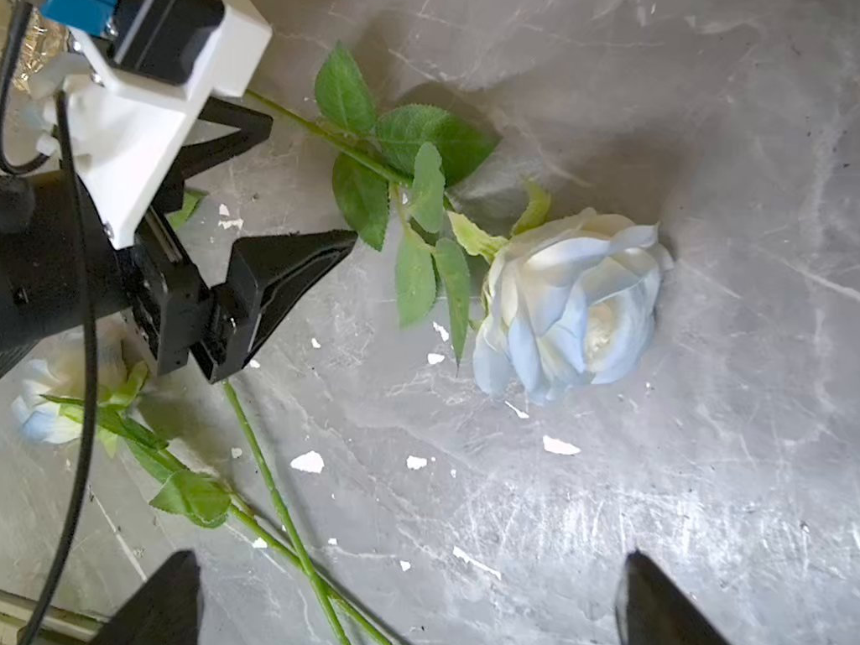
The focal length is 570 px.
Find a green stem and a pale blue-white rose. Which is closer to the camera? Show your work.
Green stem: at (300, 548), depth: about 33.9 cm
Pale blue-white rose: at (575, 279), depth: about 19.3 cm
Compare the depths: 19.3 < 33.9
Closer: pale blue-white rose
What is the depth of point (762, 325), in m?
0.212
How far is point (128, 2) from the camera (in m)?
0.159
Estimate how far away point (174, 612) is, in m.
0.087
